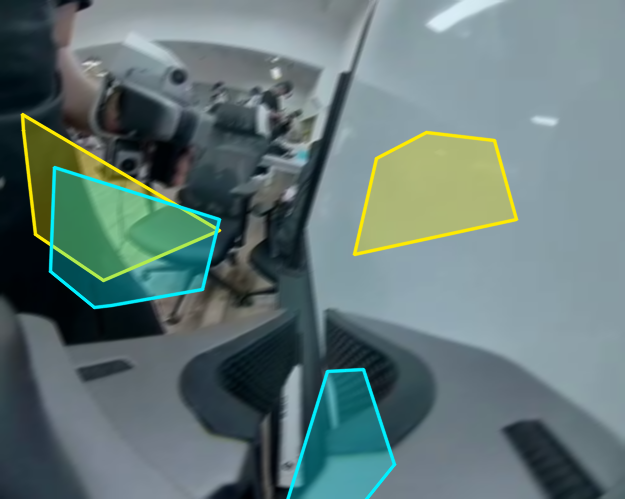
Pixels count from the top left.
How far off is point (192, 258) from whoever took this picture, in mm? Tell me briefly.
Measured from the camera, point (192, 258) is 754 mm away.
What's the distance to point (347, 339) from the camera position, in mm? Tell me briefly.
From the viewpoint of this photo, point (347, 339) is 72 mm away.
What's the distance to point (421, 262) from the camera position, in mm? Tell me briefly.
The range from the camera to point (421, 262) is 90 mm.
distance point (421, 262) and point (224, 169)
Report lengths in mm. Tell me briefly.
Between point (421, 262) and point (224, 169), the distance is 1221 mm.
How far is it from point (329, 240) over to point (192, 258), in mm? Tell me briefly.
The segment joining point (329, 240) and point (192, 258) has a length of 740 mm.
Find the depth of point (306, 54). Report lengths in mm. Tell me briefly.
Looking through the camera, point (306, 54) is about 1991 mm away.
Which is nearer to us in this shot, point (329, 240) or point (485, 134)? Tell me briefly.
Out of point (329, 240) and point (485, 134), closest to the camera is point (485, 134).
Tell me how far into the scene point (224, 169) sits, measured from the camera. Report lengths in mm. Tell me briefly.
Seen from the camera, point (224, 169) lies at a depth of 1041 mm.
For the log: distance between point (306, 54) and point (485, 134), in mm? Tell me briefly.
The distance of point (306, 54) from point (485, 134) is about 3431 mm.
